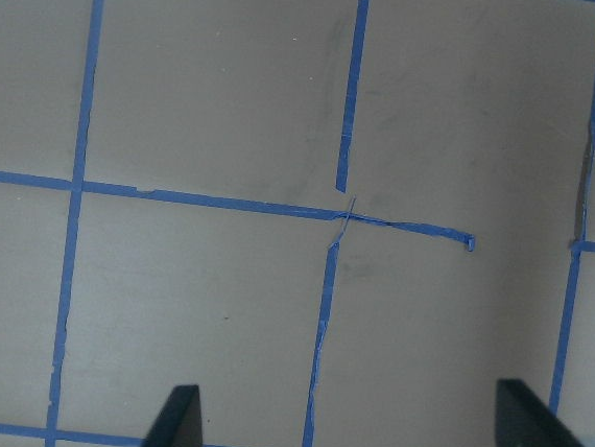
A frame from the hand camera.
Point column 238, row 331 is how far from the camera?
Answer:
Seen from the camera, point column 238, row 331 lies at a depth of 46.6 cm.
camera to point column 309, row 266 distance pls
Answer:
Seen from the camera, point column 309, row 266 lies at a depth of 46.3 cm.
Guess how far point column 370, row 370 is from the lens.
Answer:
The range from the camera to point column 370, row 370 is 47.0 cm.
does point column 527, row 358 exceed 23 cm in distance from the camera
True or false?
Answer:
True
